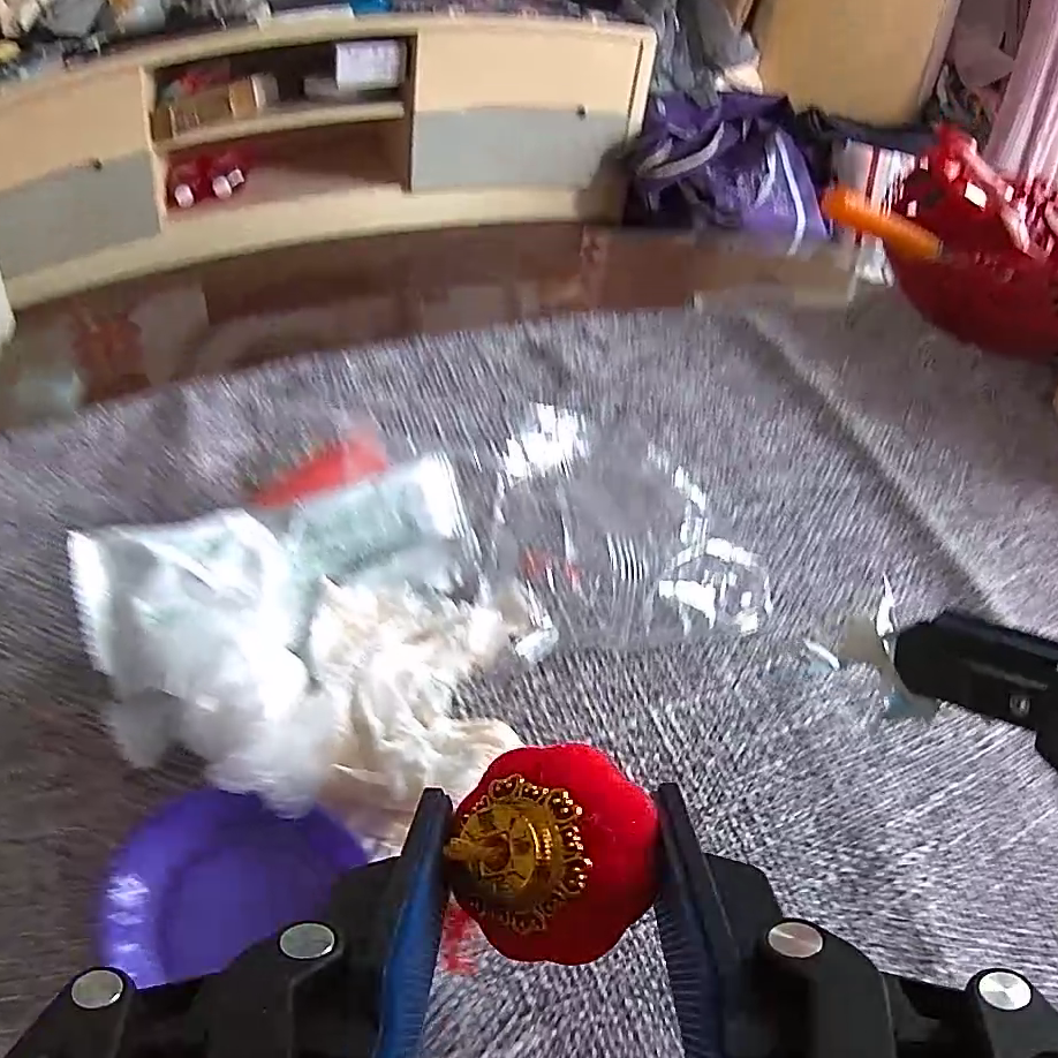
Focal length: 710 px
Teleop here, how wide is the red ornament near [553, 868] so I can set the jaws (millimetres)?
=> 33 millimetres
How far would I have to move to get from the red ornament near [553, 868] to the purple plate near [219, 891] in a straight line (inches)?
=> 4.7 inches
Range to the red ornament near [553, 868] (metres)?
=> 0.099 metres
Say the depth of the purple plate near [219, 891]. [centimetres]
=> 16.8 centimetres
